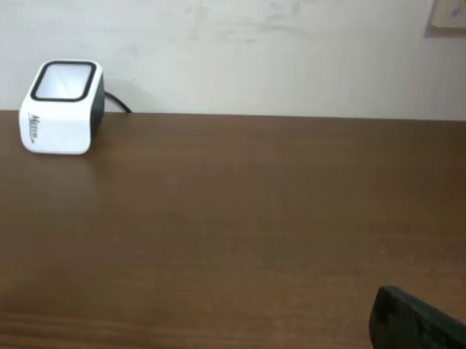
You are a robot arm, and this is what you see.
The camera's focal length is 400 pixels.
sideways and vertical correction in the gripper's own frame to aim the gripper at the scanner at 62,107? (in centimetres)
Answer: 14.5 centimetres to the left; 7.5 centimetres down
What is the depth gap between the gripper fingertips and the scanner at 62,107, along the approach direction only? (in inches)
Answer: 15.6 inches
